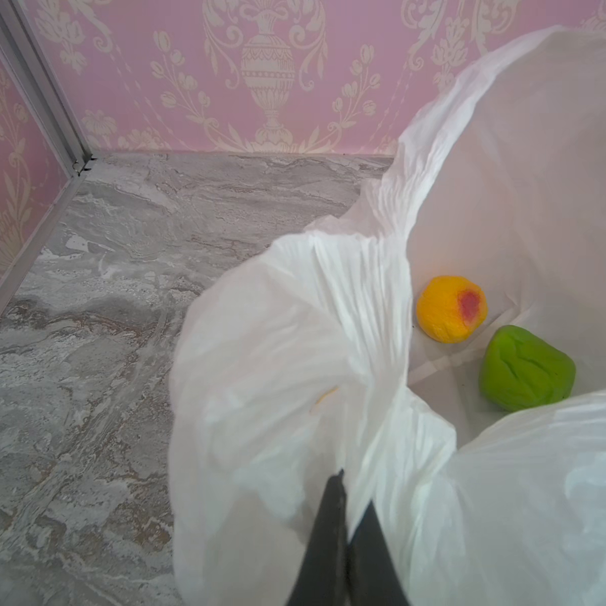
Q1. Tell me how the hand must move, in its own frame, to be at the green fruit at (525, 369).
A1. 15.0 cm right, 8.8 cm down, 16.3 cm forward.

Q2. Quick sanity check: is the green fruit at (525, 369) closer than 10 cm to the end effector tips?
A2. No.

